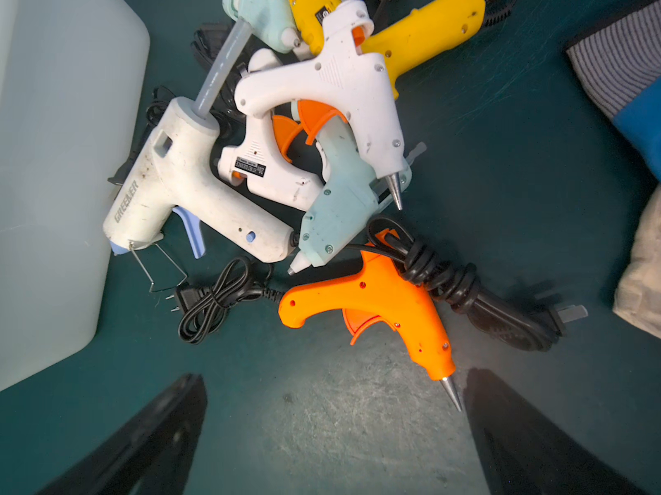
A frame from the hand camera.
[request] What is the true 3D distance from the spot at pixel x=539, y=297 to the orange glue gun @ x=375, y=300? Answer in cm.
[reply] 11.6 centimeters
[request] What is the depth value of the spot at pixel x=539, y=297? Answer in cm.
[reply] 20.1 centimeters
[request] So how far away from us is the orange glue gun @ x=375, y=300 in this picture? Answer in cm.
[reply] 20.8 centimeters
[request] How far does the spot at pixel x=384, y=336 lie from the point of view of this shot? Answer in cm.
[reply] 22.8 centimeters
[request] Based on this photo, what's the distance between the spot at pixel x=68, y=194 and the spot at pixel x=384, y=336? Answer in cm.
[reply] 29.2 centimeters
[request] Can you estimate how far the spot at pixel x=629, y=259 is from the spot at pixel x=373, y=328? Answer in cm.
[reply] 17.9 centimeters
